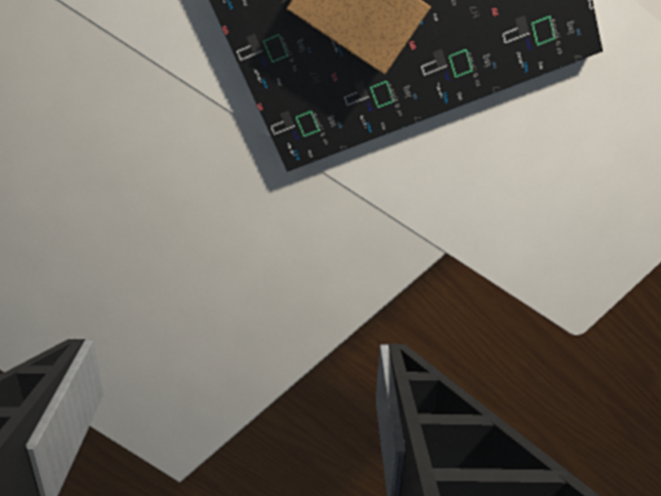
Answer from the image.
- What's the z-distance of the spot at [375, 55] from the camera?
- approximately 369 millimeters
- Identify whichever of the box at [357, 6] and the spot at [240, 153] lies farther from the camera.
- the spot at [240, 153]
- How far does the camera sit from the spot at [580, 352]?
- approximately 1595 millimeters
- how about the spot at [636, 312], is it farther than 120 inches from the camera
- no
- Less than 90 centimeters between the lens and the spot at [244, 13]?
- yes
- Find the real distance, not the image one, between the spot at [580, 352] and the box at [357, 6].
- approximately 1457 millimeters
